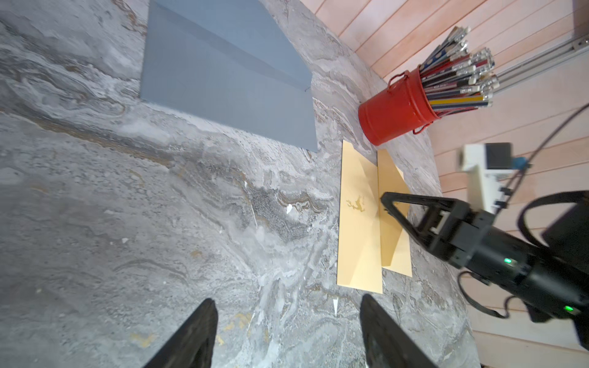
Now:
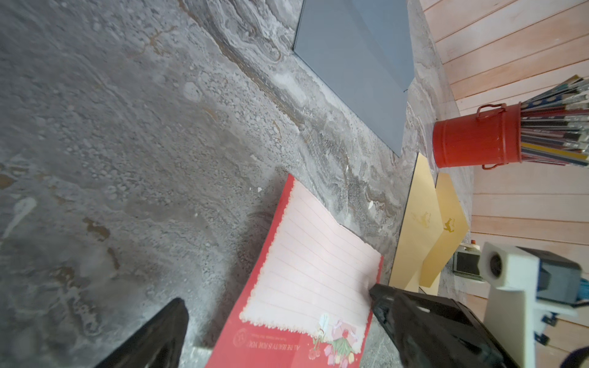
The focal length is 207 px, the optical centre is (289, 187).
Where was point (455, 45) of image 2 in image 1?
[358, 31]
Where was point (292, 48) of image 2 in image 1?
[138, 96]
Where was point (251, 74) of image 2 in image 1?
[88, 136]
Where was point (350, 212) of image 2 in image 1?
[261, 224]
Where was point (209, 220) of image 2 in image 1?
[58, 290]
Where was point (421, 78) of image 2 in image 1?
[327, 71]
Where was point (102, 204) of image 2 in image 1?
out of view
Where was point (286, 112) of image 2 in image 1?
[146, 156]
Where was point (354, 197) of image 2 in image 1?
[263, 208]
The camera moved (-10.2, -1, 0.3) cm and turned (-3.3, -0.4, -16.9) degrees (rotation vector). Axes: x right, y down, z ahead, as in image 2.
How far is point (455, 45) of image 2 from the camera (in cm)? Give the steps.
Match in image 1: (358, 31)
Lens distortion: small, but non-square pixels can throw off triangulation
Depth ~ 43.9 cm
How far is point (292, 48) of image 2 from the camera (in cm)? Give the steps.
Match in image 1: (138, 96)
Lens distortion: small, but non-square pixels can throw off triangulation
Depth ~ 17.0 cm
